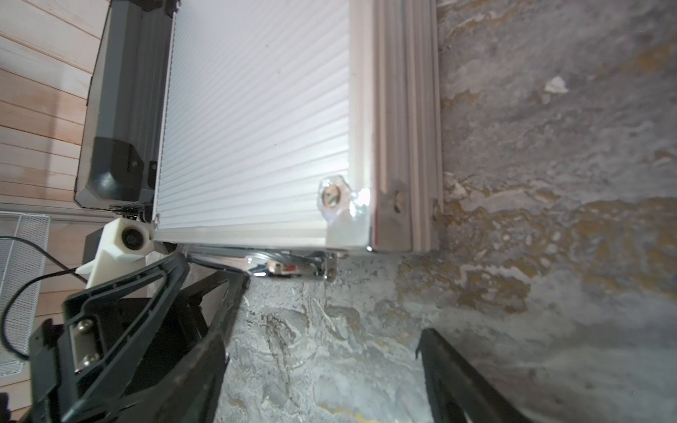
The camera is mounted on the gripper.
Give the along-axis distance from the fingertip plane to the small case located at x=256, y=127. Approx. 0.045 meters.
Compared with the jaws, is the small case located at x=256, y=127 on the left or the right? Left, no doubt.
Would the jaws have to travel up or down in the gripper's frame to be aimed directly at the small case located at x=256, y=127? Move the gripper up.
